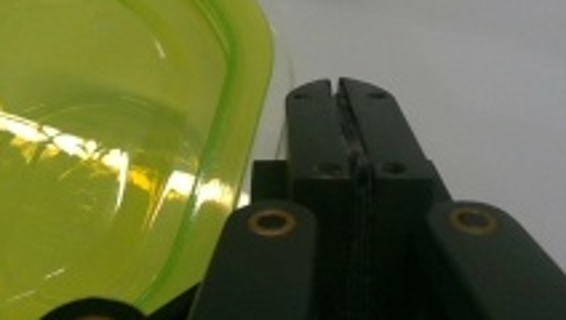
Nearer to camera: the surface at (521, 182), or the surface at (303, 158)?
Out of the surface at (521, 182) and the surface at (303, 158), closest to the camera is the surface at (303, 158).
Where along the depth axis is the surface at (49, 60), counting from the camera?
The surface at (49, 60) has a depth from the camera of 171 mm.
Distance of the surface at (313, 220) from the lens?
The surface at (313, 220) has a depth from the camera of 73 mm.
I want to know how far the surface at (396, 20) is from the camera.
In this image, the depth of the surface at (396, 20) is roughly 179 mm.
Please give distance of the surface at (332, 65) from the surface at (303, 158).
Measured point to point, the surface at (332, 65) and the surface at (303, 158) are 97 mm apart.
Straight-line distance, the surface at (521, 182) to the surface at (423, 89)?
Measured in 3D, the distance from the surface at (521, 182) to the surface at (423, 89) is 38 mm.
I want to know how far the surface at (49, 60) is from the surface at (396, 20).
The 3D distance between the surface at (49, 60) and the surface at (396, 20) comes to 107 mm.
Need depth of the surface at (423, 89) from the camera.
From the lens, the surface at (423, 89) is about 170 mm away.
